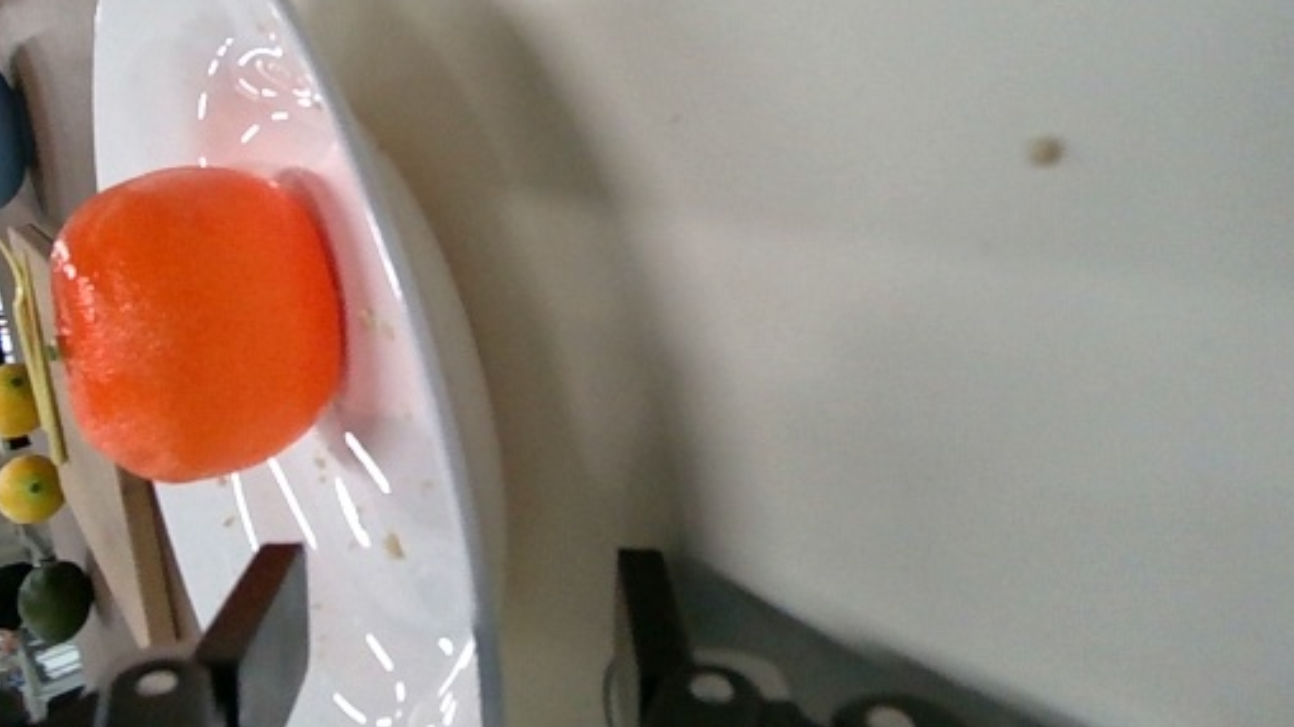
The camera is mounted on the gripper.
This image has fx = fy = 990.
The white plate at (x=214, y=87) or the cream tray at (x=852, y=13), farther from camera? The white plate.
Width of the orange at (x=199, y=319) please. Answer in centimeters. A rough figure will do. 6 centimeters.
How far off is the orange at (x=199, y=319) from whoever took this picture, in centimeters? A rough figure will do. 19 centimeters.
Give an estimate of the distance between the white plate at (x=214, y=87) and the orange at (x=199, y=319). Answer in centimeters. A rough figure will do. 7 centimeters.
